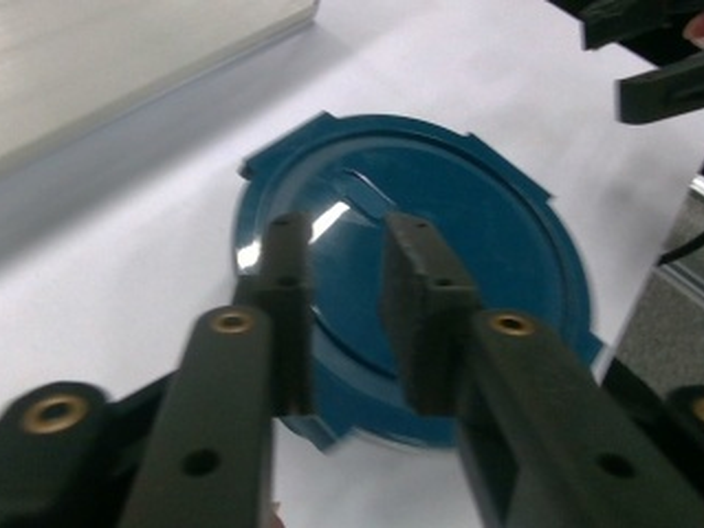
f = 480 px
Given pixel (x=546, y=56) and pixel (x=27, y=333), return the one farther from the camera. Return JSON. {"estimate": "pixel (x=546, y=56)"}
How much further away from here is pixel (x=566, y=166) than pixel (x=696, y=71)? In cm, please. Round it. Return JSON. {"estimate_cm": 15}
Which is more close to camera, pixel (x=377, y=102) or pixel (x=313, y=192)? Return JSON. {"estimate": "pixel (x=313, y=192)"}
